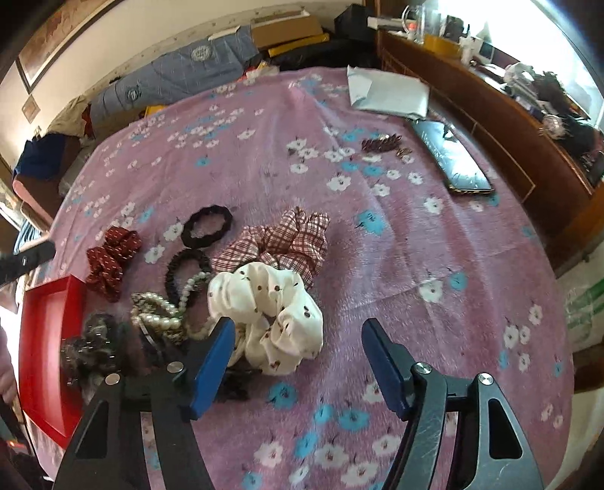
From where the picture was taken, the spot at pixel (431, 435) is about 4.2 cm away.
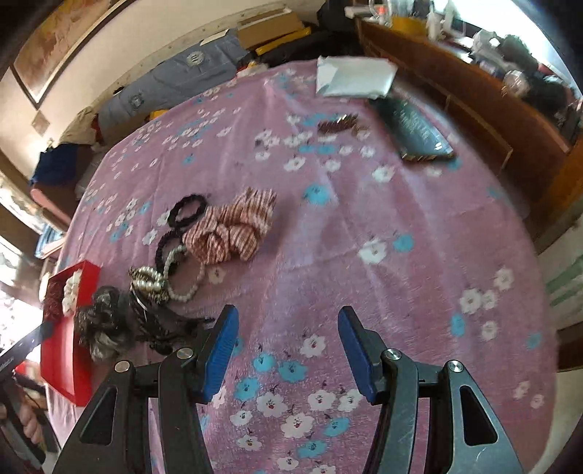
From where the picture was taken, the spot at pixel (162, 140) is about 40.8 cm away.
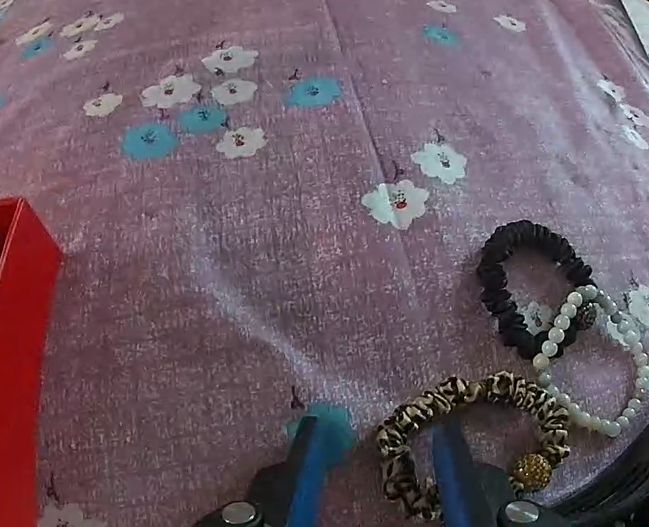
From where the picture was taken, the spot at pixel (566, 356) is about 14.6 cm away.
